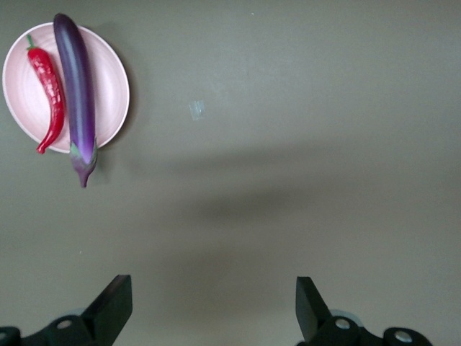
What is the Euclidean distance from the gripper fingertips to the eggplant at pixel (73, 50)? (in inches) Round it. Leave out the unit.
16
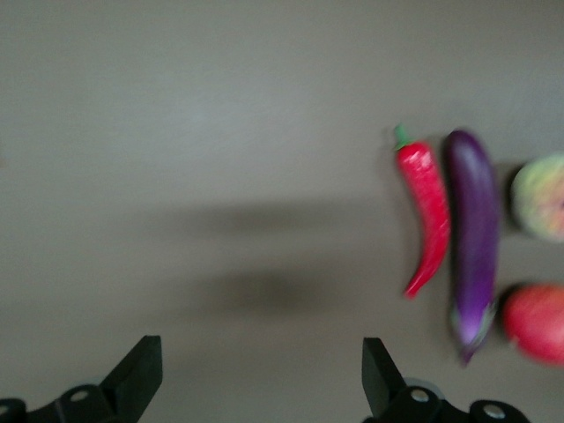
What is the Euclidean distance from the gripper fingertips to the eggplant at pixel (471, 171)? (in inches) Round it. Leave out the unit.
10
